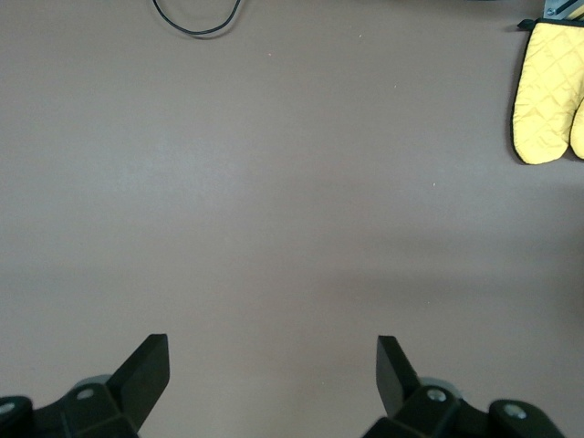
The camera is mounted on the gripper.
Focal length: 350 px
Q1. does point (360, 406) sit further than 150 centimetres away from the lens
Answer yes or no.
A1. No

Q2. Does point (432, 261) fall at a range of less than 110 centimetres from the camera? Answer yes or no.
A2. Yes

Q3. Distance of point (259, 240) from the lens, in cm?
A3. Depth: 61.1 centimetres.

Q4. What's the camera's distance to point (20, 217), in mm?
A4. Its depth is about 608 millimetres.

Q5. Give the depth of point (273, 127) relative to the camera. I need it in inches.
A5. The depth is 23.6 inches.

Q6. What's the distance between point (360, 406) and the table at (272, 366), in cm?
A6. I'd say 17.5 centimetres.

